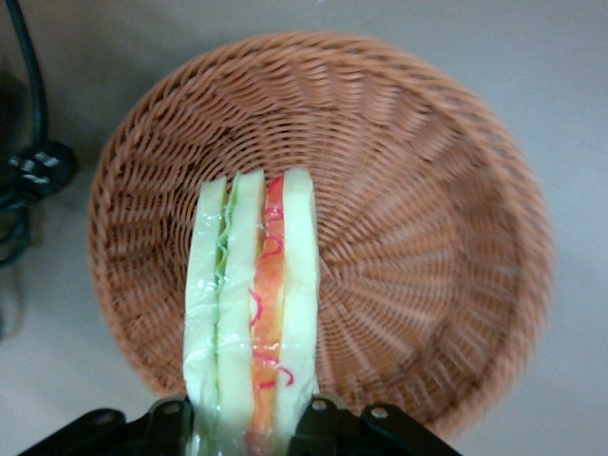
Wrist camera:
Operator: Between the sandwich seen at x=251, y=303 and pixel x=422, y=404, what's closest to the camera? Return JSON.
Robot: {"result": "sandwich seen at x=251, y=303"}
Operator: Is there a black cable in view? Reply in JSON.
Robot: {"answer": "yes"}
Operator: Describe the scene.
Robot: A black gripper holds a sandwich in clear wrapping over a round, reddish-brown wicker basket. The basket sits on a plain, light grey surface. A black cable is at the left edge.
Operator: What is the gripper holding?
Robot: A wrapped sandwich
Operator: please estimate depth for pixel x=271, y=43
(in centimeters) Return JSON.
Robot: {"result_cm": 20.0}
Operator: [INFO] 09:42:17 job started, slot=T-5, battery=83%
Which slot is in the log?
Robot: The slot in the log is T-5.
